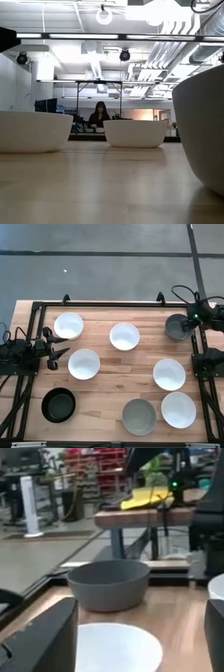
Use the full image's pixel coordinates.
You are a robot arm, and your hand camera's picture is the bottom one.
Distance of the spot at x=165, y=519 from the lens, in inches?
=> About 73.0 in.
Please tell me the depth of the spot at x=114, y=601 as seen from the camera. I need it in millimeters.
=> About 672 mm.
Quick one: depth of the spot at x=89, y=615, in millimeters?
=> About 678 mm.
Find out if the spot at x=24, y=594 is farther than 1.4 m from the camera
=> No.
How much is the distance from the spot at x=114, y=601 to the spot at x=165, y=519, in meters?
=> About 1.244 m.
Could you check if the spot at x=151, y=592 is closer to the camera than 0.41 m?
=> No.
